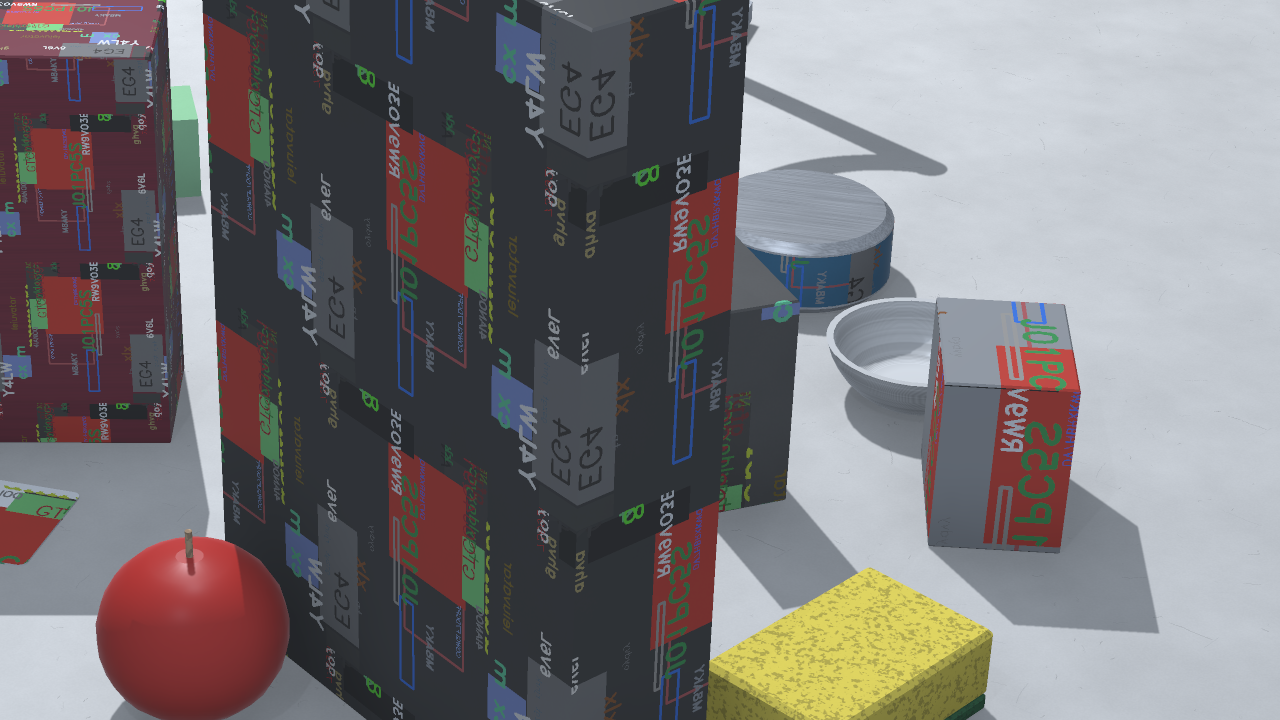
How far away does the box located at (999, 425) sit from the point where this was shot?
Close to 1.05 metres.
How much distance separates the camera from the can located at (817, 235)?
1.24 metres.
Depth to the spot at (197, 6), please.
1.54 metres or so.
